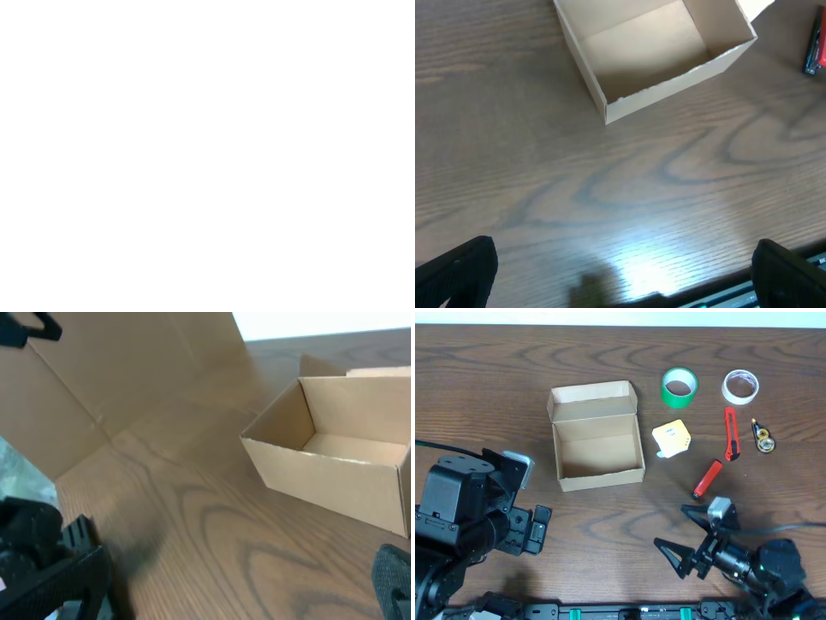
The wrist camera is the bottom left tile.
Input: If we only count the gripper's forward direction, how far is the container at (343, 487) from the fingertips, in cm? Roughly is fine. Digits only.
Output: 17
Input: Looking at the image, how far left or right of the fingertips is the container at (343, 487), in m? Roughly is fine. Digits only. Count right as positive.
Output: +0.10
